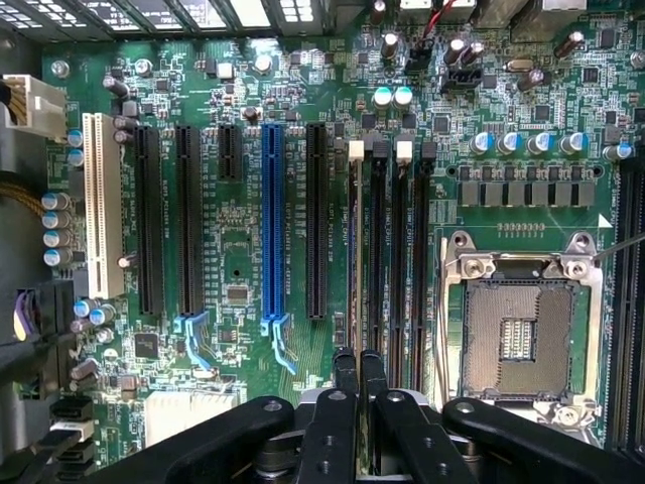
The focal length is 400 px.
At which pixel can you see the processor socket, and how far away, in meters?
[524,333], 0.187 meters

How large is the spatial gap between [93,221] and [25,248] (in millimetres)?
40

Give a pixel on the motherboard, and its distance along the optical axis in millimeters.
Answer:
(242, 261), 194 millimeters

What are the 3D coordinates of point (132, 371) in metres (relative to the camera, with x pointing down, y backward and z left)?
(0.064, -0.202, 0.097)

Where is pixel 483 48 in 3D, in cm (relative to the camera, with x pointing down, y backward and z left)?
(-8.5, -16.9, -6.9)

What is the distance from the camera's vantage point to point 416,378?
19.1 cm

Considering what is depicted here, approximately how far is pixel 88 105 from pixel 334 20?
12.5cm

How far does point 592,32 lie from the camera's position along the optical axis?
17.8 centimetres

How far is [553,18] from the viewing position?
15.7cm

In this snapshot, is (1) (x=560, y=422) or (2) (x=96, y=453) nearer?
(1) (x=560, y=422)

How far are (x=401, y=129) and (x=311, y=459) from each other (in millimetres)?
150

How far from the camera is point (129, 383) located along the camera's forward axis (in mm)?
201

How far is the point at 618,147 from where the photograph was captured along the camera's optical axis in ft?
0.566

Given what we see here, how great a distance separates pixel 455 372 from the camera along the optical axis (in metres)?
0.190

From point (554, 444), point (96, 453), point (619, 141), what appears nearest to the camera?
point (554, 444)

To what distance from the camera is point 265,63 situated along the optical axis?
0.186 meters

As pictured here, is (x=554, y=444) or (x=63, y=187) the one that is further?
(x=63, y=187)

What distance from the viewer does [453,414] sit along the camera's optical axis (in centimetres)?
10.0

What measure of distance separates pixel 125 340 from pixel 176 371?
3.1cm
